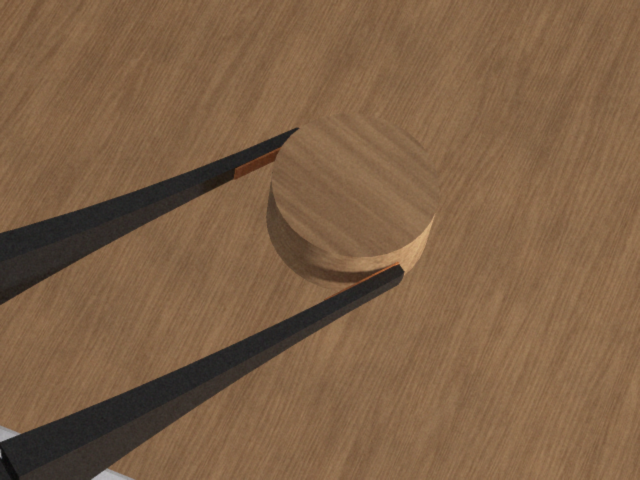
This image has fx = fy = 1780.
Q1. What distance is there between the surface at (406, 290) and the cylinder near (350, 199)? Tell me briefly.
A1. Estimated: 1124 millimeters.

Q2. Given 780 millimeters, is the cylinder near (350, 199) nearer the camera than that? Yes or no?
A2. Yes.

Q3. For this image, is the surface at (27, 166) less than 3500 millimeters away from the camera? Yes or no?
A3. Yes.

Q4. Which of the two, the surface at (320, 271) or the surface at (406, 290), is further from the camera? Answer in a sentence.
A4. I'd go with the surface at (406, 290).

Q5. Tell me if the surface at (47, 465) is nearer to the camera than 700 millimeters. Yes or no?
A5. Yes.

